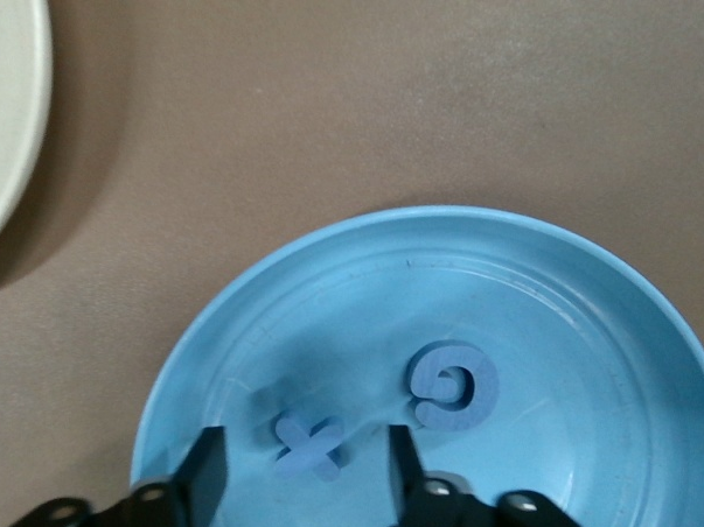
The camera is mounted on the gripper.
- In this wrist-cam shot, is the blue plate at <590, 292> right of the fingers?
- yep
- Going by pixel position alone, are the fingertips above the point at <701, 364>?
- nope
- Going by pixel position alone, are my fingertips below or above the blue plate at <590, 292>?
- below
